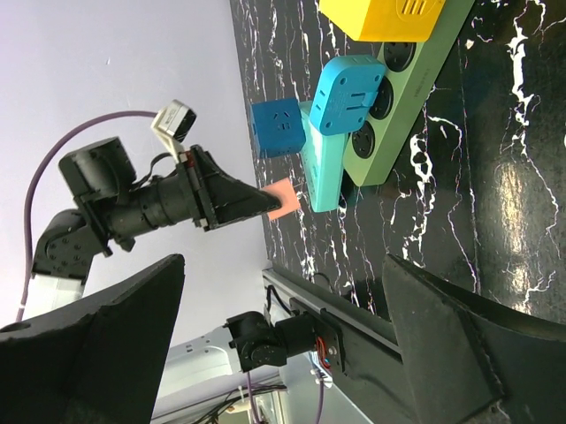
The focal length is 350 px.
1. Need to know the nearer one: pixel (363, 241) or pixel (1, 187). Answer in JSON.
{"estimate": "pixel (363, 241)"}
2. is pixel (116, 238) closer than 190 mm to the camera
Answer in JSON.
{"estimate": false}
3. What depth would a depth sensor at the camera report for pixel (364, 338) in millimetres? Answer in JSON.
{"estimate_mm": 458}
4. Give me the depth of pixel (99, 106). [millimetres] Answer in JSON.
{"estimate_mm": 736}
